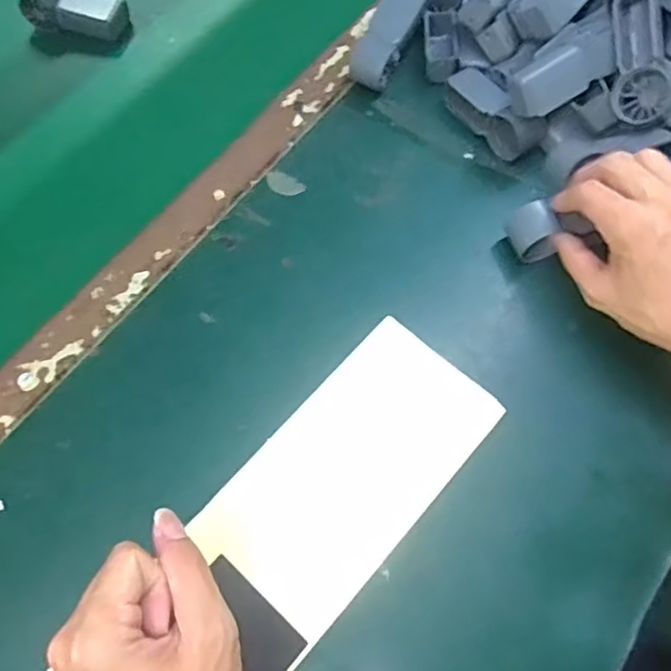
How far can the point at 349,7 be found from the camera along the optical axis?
2.156ft

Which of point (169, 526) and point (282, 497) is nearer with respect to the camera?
point (169, 526)

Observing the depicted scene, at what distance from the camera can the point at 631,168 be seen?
0.422 metres

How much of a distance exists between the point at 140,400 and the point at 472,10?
41.1 cm

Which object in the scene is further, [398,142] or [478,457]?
[398,142]

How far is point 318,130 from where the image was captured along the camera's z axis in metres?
0.550

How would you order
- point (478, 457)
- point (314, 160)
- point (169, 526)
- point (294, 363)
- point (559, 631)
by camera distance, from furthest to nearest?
point (314, 160)
point (294, 363)
point (478, 457)
point (559, 631)
point (169, 526)

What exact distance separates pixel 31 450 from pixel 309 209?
0.274m

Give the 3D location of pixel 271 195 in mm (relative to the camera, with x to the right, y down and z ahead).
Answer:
(-52, -114, 521)

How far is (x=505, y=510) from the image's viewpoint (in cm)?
41.6

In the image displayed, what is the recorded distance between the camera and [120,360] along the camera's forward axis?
1.508 ft

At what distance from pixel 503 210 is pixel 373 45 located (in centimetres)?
18.5

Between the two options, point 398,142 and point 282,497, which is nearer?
point 282,497

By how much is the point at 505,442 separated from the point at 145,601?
0.250m

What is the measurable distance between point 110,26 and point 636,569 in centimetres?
61.6

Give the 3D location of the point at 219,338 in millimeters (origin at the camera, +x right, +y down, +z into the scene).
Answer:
(-86, 2, 476)

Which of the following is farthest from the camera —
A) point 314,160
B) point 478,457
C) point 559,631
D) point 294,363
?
point 314,160

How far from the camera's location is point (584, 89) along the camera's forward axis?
489 millimetres

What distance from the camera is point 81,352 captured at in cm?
46.6

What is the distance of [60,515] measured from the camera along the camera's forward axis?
422 millimetres

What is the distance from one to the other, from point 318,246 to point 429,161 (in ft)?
0.403

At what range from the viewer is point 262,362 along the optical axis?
477mm

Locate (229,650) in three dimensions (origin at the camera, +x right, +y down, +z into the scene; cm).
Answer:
(-5.2, 15.4, 31.5)
